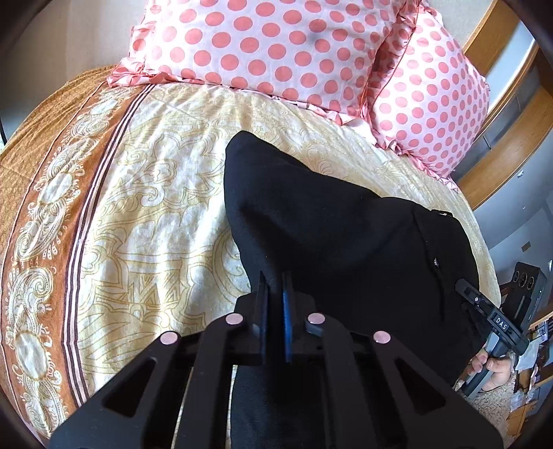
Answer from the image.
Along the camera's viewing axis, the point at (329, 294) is 0.143 m out.
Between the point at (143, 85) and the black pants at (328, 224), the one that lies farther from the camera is the point at (143, 85).
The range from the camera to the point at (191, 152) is 0.195 m.
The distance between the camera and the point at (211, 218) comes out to 0.164 m.
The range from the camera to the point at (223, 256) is 0.153 m.
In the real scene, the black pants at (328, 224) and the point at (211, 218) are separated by 0.092 m, point to point.
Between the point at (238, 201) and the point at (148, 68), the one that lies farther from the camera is the point at (148, 68).
